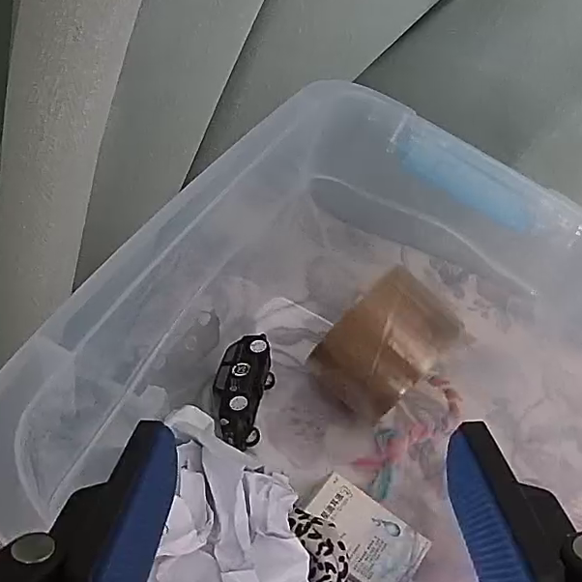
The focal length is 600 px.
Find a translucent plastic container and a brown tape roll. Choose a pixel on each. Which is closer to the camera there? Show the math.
Translucent plastic container: pixel (339, 190), depth ≈ 36.6 cm
Brown tape roll: pixel (393, 334), depth ≈ 32.2 cm
Comparison: 32.2 < 36.6
Answer: brown tape roll
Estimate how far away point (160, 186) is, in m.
0.362
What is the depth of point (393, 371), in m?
0.321
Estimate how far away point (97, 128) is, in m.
0.211
